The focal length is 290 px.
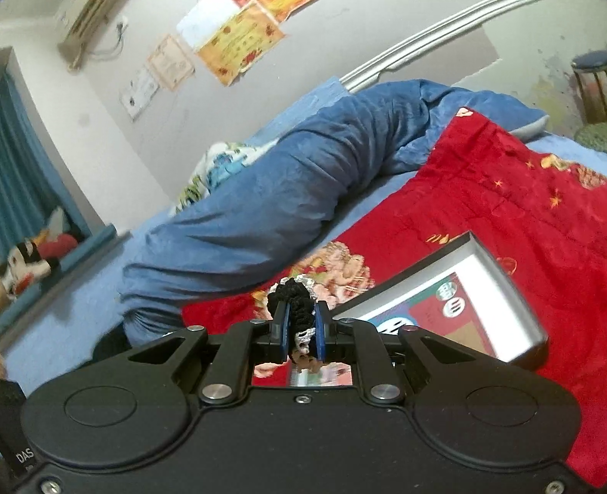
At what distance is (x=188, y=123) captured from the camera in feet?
4.196

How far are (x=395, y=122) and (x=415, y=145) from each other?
0.293 ft

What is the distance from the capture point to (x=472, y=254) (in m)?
0.367

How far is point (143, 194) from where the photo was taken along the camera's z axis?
1.365m

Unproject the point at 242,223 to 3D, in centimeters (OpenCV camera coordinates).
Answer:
(-16.0, -6.1, 74.8)

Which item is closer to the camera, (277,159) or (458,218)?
(458,218)

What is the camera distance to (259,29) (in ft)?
3.272

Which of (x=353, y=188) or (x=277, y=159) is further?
(x=353, y=188)

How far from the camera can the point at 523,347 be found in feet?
0.712

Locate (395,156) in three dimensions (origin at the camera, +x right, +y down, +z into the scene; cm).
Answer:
(27.6, -26.8, 79.6)

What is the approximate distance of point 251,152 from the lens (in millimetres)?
1070

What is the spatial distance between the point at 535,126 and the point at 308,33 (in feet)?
3.208

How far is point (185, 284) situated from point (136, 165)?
1051 millimetres

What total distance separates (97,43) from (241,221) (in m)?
1.642

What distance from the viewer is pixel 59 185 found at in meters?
1.001

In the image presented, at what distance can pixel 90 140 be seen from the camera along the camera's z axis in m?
1.145

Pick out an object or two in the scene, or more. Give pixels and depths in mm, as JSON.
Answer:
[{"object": "red blanket", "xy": [534, 211], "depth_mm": 329}, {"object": "open box", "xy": [492, 265], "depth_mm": 310}, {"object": "black scrunchie", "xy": [294, 304], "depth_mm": 139}]
